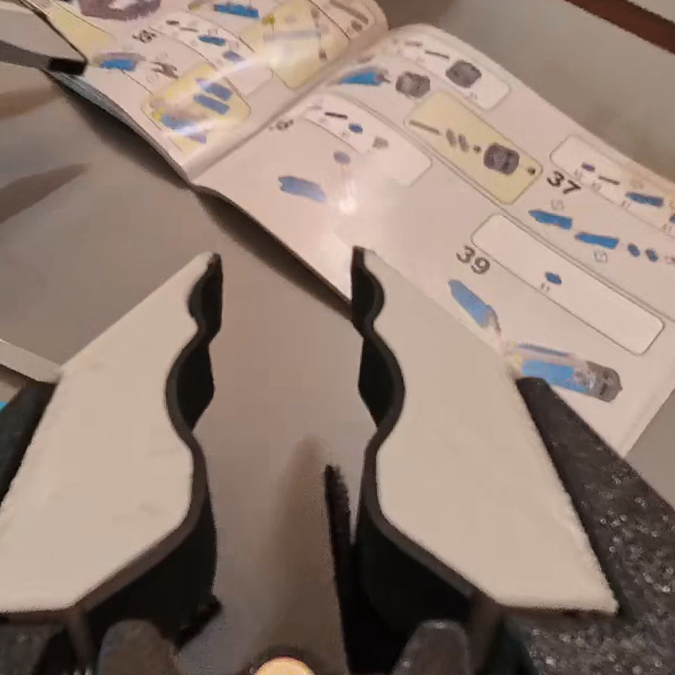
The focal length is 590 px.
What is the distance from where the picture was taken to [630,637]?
64mm

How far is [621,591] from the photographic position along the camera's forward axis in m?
0.068

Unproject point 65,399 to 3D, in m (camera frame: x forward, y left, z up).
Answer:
(0.087, 0.042, -0.009)

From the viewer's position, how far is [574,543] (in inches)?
2.84

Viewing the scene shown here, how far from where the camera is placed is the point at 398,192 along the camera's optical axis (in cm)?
22.8

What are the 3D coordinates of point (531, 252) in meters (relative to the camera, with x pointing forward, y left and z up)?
(0.225, -0.071, 0.033)

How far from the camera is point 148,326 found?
104mm

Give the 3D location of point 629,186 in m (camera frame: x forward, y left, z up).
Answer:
(0.240, -0.113, 0.060)

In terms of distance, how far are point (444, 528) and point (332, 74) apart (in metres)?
0.243

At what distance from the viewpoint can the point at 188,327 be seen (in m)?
0.104

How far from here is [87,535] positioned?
0.224ft

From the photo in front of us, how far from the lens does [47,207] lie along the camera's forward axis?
0.234 meters

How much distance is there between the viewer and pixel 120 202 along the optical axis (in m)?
0.236
